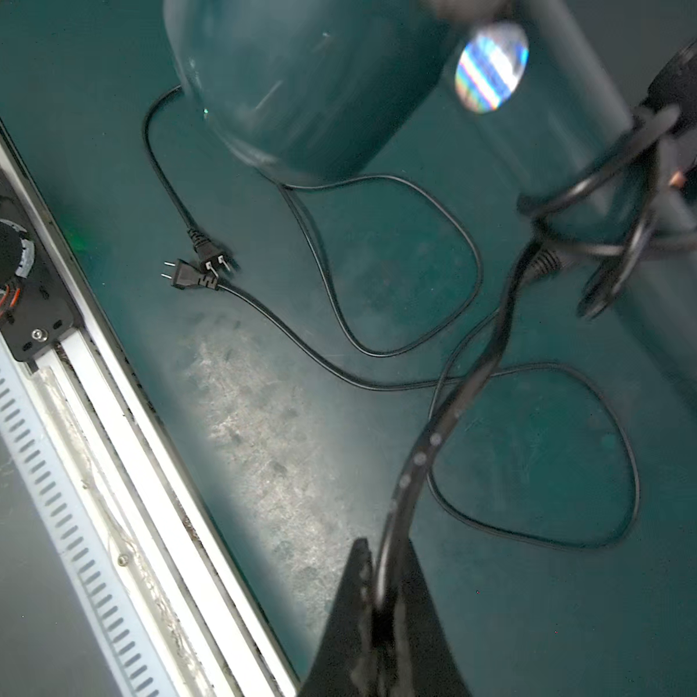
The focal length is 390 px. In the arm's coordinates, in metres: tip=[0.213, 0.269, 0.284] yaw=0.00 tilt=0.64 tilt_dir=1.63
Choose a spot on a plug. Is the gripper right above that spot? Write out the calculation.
Plug: at (186, 277)
Where the gripper would land: (391, 454)
Offset right in the picture ≈ -0.206 m
Offset up in the picture ≈ 0.157 m
Picture right, in the arm's axes = (cos(yaw), sin(yaw)) = (cos(0.00), sin(0.00)) = (1.000, 0.000)
Picture up, in the arm's axes = (-sin(yaw), cos(yaw)) = (0.000, 1.000)
Move = offset right × picture right + offset up × picture up = -0.206 × (1.000, 0.000) + 0.157 × (0.000, 1.000) = (-0.206, 0.157) m
New position = tip + move = (0.213, 0.269) + (-0.206, 0.157) = (0.007, 0.426) m
Length of the move = √((-0.206)² + 0.157²) = 0.259 m
Lined up (within 0.02 m)? 0.259 ≥ 0.02, so no
